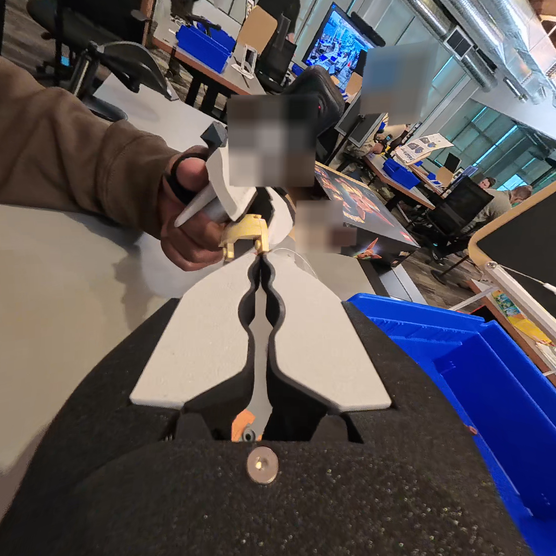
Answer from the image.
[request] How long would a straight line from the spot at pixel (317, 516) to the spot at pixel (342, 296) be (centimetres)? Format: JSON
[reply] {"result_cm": 44.9}
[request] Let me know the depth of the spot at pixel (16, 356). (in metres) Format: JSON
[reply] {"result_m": 0.185}
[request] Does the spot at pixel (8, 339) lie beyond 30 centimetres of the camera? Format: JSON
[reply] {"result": false}
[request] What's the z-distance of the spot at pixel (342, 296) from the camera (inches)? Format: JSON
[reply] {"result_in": 19.0}
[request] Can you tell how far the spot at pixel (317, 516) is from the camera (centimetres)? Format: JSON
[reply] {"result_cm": 4.5}
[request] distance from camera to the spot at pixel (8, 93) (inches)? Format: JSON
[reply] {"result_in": 9.3}
